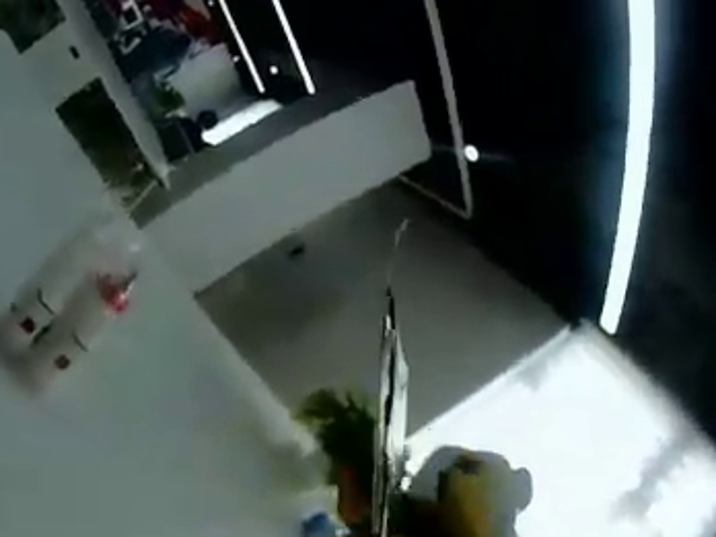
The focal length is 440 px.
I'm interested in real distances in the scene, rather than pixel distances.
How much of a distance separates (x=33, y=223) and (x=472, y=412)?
2523 millimetres

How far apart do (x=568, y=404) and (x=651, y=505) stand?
2.765 feet

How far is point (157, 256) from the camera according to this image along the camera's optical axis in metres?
1.197

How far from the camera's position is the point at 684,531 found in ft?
5.303

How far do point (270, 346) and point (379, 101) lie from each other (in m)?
1.933

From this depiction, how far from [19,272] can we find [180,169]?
108.11 inches

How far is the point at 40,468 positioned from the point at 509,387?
8.759 ft

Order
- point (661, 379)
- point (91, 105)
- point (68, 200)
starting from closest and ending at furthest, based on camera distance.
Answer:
1. point (68, 200)
2. point (661, 379)
3. point (91, 105)

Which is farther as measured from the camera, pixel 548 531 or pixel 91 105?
pixel 91 105

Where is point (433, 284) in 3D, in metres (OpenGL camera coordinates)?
(0.562, -0.120, -3.243)

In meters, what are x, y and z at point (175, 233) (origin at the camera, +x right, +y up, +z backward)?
(-1.197, 0.262, -2.706)

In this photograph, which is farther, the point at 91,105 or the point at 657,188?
the point at 91,105

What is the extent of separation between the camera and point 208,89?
5571mm

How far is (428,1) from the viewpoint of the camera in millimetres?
2344

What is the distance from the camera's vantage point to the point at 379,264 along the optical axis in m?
3.492

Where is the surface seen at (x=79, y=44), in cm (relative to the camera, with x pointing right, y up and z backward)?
(-141.5, 121.4, -167.9)

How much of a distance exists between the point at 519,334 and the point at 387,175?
4.885ft

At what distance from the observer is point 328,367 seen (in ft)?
9.702

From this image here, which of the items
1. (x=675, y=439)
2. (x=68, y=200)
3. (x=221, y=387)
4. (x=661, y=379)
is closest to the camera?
(x=68, y=200)

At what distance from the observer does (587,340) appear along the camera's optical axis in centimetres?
263.8

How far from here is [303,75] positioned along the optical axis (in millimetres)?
4910

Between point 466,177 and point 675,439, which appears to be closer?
point 675,439

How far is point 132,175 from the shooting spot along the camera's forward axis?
295.5cm
